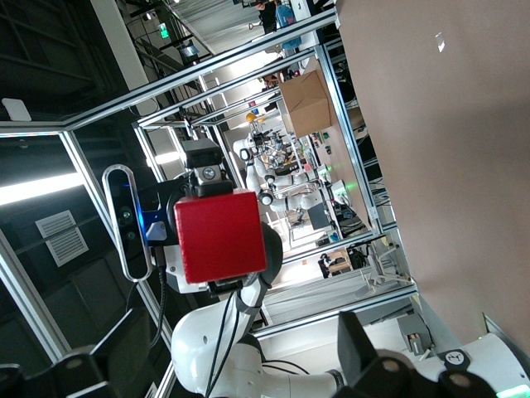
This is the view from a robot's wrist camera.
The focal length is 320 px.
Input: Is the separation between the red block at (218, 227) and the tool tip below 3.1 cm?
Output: no
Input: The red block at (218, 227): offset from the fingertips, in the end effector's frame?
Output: left by 2.1 cm, then up by 3.5 cm, then forward by 5.6 cm
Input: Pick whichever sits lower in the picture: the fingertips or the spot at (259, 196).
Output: the fingertips
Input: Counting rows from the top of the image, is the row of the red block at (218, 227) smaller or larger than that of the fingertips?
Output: smaller
